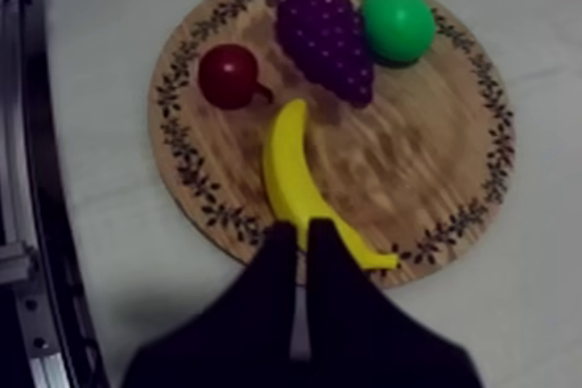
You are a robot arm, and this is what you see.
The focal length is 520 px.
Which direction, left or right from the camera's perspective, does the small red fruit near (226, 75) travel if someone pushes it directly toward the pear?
Right.
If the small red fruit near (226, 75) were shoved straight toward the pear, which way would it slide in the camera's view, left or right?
Right.
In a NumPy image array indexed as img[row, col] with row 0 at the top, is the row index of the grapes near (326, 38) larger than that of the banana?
No.
